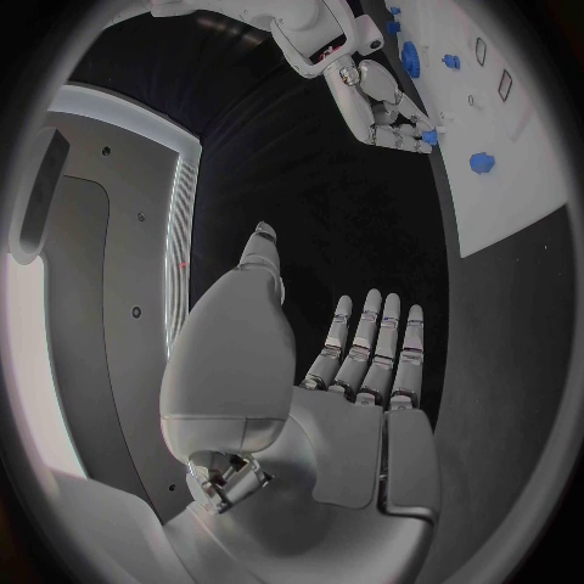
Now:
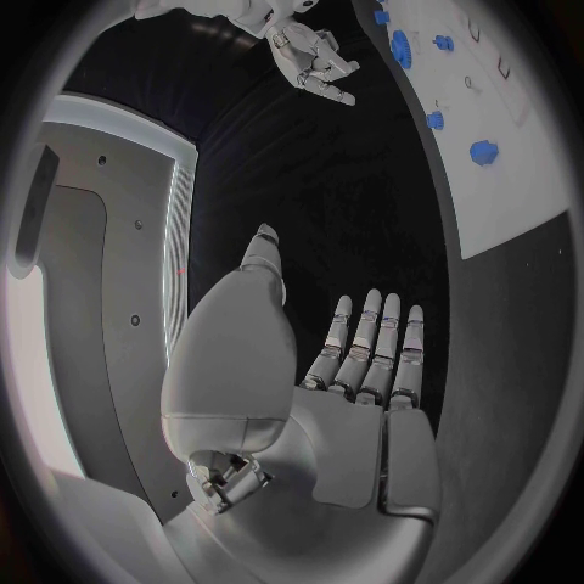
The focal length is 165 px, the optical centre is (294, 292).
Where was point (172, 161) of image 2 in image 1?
[176, 154]
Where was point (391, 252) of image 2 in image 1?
[393, 251]
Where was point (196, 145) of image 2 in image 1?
[200, 139]
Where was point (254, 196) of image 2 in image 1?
[259, 192]
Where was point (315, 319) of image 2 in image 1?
[318, 314]
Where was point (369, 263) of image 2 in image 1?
[371, 261]
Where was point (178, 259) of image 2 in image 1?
[180, 253]
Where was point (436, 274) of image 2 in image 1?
[436, 274]
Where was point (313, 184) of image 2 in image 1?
[318, 182]
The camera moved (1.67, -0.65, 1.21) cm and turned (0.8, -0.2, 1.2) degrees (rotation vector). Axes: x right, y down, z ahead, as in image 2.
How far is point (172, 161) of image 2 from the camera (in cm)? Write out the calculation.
In image 1: (176, 154)
Lens distortion: too large to triangulate
Depth by eye ≈ 114.3 cm
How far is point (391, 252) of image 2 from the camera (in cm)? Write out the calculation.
In image 1: (393, 251)
Lens distortion: too large to triangulate
Depth by eye ≈ 49.4 cm
